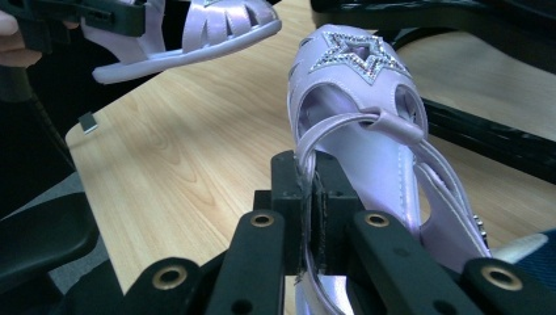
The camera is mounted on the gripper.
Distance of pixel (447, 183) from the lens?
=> Close to 10.7 cm.
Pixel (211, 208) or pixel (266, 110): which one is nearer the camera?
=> Pixel (211, 208) is nearer.
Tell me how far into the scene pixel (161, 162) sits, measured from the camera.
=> 32.2 cm.
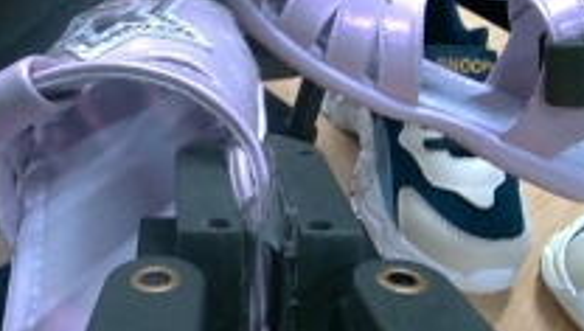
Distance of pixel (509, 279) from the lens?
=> Close to 32.5 cm.
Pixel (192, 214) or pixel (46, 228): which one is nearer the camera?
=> Pixel (192, 214) is nearer.
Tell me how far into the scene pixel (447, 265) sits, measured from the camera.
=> 31.9 cm.
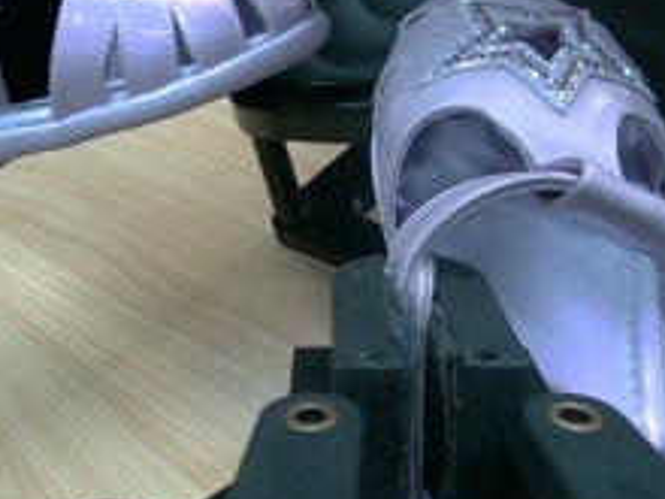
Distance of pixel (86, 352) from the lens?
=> Close to 33.8 cm.
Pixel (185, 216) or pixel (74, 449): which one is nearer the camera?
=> Pixel (74, 449) is nearer.
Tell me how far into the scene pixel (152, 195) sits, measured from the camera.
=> 43.3 cm.
